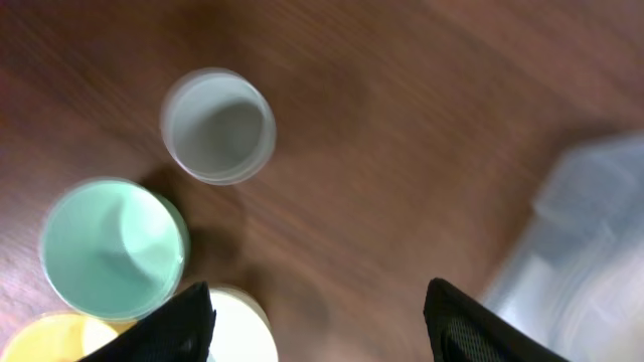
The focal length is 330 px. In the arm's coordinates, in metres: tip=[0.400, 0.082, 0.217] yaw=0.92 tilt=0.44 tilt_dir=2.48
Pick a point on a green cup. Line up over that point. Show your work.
Green cup: pixel (115, 250)
Where the gripper would land: (320, 212)
Error right in the picture ≈ -0.202 m
Error up in the picture ≈ -0.040 m
Picture right, in the arm's axes = (cos(yaw), sin(yaw)) = (cos(0.92), sin(0.92)) = (0.606, 0.796)
Picture up, in the arm's axes = (-sin(yaw), cos(yaw)) = (-0.796, 0.606)
Move = error right * picture right + error up * picture up = -0.202 * (0.606, 0.796) + (-0.040) * (-0.796, 0.606) = (-0.091, -0.185) m
Target = tip + move = (0.400, 0.082) + (-0.091, -0.185) = (0.309, -0.103) m
Length of the move = sqrt((-0.091)^2 + (-0.185)^2) = 0.206 m
Lined up before moving (within 0.02 m)? 0.206 >= 0.02, so no
